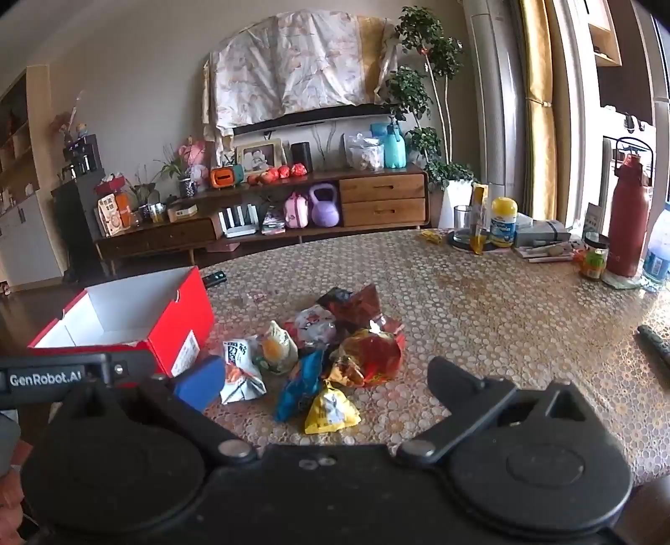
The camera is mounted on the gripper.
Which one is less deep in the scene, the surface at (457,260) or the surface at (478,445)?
surface at (478,445)
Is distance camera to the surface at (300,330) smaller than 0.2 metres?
no
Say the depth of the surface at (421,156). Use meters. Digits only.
1.760
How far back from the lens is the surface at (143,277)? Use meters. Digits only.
0.494
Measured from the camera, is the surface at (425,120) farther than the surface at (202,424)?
yes
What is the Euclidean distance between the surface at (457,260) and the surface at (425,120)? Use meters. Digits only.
1.503
